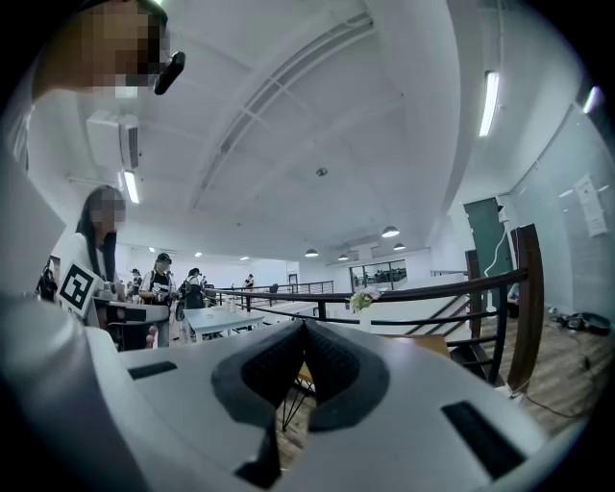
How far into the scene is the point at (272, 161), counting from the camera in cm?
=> 271 cm
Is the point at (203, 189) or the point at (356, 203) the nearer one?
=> The point at (203, 189)
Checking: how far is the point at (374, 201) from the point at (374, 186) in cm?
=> 67 cm
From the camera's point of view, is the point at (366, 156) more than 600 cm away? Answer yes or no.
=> No
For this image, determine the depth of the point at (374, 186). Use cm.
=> 356 cm
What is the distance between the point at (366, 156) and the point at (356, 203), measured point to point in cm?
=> 175 cm
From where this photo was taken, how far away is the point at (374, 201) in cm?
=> 414 cm
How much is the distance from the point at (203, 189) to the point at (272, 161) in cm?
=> 185 cm
